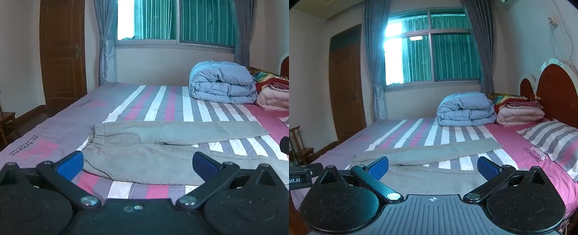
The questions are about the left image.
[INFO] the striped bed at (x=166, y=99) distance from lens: 117.3 centimetres.
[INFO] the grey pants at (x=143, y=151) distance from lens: 58.4 centimetres.
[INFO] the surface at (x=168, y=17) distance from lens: 182.3 centimetres.
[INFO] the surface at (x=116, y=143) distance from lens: 63.2 centimetres.
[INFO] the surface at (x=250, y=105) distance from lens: 109.0 centimetres.
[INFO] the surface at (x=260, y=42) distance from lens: 165.1 centimetres.
